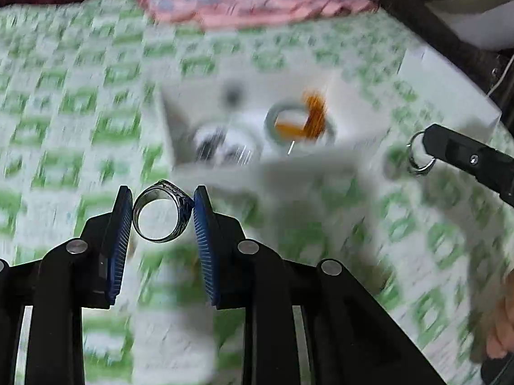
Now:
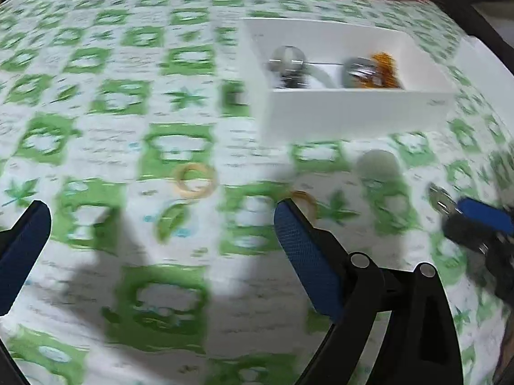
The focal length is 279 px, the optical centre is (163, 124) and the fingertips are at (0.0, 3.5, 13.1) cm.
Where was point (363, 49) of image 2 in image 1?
[294, 90]
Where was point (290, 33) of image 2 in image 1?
[210, 92]
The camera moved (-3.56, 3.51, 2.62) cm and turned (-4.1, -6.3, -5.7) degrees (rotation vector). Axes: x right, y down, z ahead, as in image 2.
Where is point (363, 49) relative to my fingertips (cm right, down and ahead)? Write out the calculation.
Same point in image 1: (294, 90)
Lens distortion: too large to triangulate
Depth ≈ 20.9 cm
Right of the camera ≈ 19.1 cm
Down from the camera ≈ -7.3 cm
From the fingertips = (right, down, depth) − fingertips = (19.1, -7.3, 20.9) − (0.0, 3.5, 13.1) = (19.1, -10.8, 7.8) cm
Would the fingertips close on that exact spot? no
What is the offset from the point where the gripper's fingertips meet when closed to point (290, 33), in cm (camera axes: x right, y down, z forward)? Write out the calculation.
Same point in image 1: (210, 92)
Lens distortion: too large to triangulate
Depth ≈ 20.8 cm
Right of the camera ≈ 10.6 cm
Down from the camera ≈ -7.7 cm
From the fingertips = (right, down, depth) − fingertips = (10.6, -7.7, 20.8) − (0.0, 3.5, 13.1) = (10.6, -11.2, 7.7) cm
Would the fingertips close on that exact spot? no
